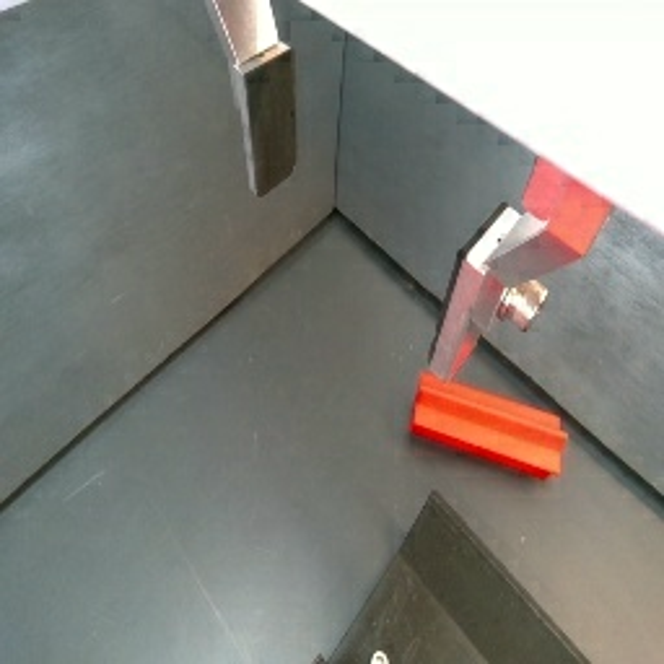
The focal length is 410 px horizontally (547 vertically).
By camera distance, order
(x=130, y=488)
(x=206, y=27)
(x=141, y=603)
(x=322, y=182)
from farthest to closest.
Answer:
1. (x=322, y=182)
2. (x=206, y=27)
3. (x=130, y=488)
4. (x=141, y=603)

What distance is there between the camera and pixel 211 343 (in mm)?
346

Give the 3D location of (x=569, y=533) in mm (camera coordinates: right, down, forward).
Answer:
(167, 101, 274)

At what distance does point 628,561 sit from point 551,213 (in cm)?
26.5

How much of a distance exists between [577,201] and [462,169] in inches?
10.87

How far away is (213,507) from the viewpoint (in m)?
0.28

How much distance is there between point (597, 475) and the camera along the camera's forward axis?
292 millimetres

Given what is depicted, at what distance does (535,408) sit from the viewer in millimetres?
317

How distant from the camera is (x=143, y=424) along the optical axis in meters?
0.31

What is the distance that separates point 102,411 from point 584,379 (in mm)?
363

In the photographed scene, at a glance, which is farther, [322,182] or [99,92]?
[322,182]

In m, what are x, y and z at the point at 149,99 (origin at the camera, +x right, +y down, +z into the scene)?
(-0.136, -0.137, 0.313)

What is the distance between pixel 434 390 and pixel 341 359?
81mm

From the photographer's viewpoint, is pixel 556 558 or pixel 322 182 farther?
pixel 322 182

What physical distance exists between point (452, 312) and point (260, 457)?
0.21 metres

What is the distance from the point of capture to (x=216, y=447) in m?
0.30

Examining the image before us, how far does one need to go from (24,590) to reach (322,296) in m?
0.27

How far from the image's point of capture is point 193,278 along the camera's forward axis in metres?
0.34

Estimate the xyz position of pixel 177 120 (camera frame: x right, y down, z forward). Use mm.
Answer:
(-118, -129, 324)

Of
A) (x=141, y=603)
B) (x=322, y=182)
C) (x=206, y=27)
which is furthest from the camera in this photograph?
(x=322, y=182)

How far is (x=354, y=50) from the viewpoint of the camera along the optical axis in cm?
39.3

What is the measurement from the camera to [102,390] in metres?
0.31

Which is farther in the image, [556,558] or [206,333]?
[206,333]
